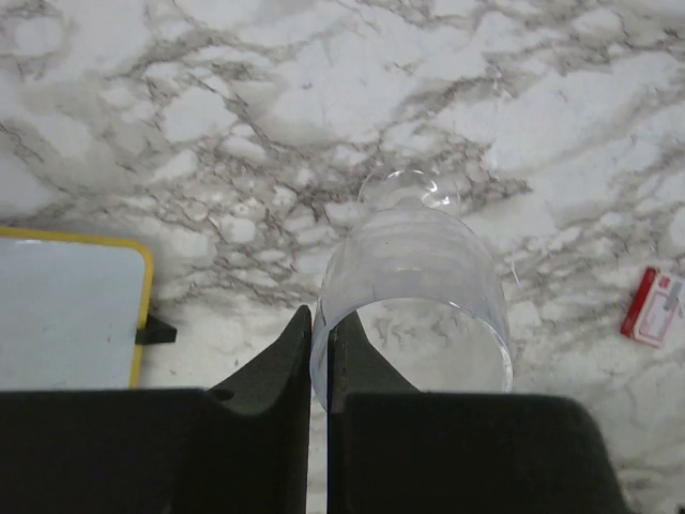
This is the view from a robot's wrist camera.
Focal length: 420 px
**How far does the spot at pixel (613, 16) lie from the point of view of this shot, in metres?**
It's roughly 0.354 m from the lens.

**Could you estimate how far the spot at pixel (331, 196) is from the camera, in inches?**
Estimated at 14.0 in.

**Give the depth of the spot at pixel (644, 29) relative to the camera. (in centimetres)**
Depth: 35.8 cm.

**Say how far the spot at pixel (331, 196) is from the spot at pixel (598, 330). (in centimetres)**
It comes to 28.7 cm.

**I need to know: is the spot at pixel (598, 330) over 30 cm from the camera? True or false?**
true

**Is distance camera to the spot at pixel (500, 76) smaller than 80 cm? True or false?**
true

